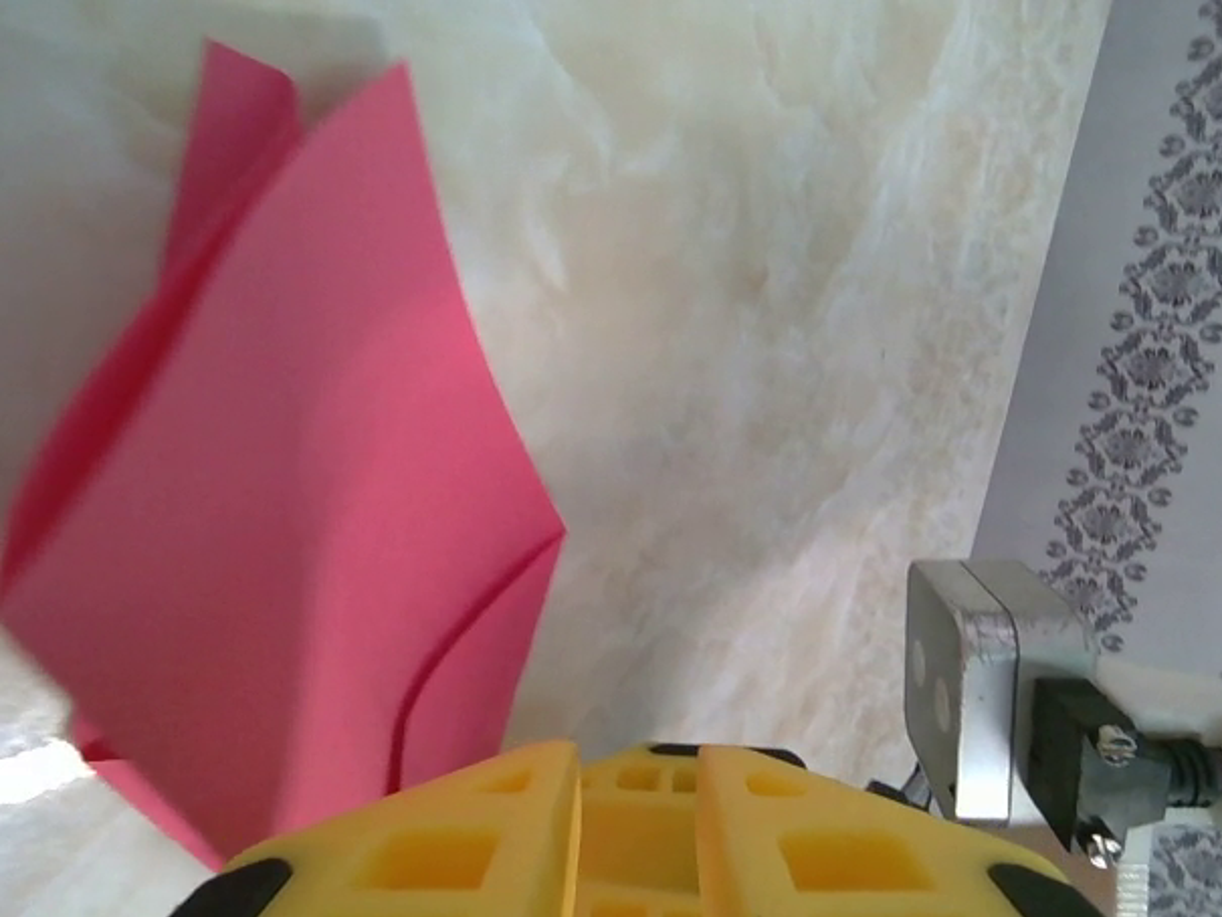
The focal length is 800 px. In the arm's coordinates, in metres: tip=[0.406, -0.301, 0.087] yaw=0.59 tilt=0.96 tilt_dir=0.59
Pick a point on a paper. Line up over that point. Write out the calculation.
Paper: pixel (285, 526)
Where the gripper would land: (297, 596)
Gap right in the picture ~ 0.001 m
Gap up in the picture ~ 0.012 m
Picture right, in the arm's axes = (cos(yaw), sin(yaw)) = (cos(0.59), sin(0.59)) = (0.831, 0.556)
Picture up, in the arm's axes = (-sin(yaw), cos(yaw)) = (-0.556, 0.831)
Move = gap right * picture right + gap up * picture up = 0.001 * (0.831, 0.556) + 0.012 * (-0.556, 0.831) = (-0.006, 0.011) m
Goal = tip + move = (0.406, -0.301) + (-0.006, 0.011) = (0.400, -0.290) m
Distance to move = sqrt((-0.006)**2 + 0.011**2) = 0.013 m
Lined up to begin with (within 0.02 m)? 0.013 < 0.02, so yes
